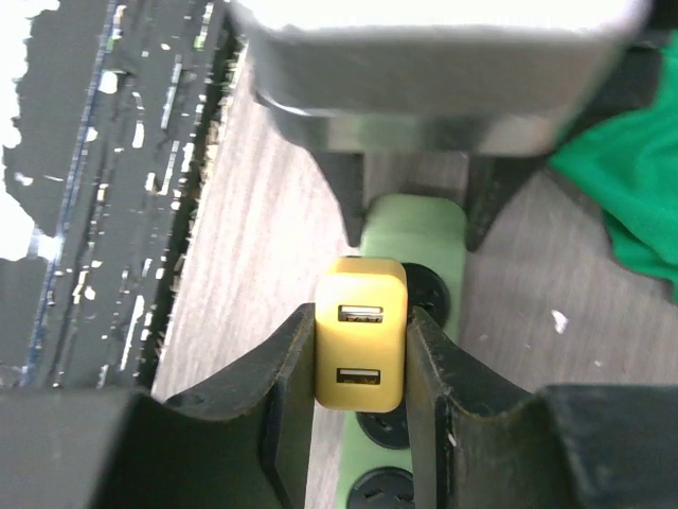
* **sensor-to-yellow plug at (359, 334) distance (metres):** 0.126
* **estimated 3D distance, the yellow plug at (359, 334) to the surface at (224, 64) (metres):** 0.183
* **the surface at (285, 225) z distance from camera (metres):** 0.237
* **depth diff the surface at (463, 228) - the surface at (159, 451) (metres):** 0.153
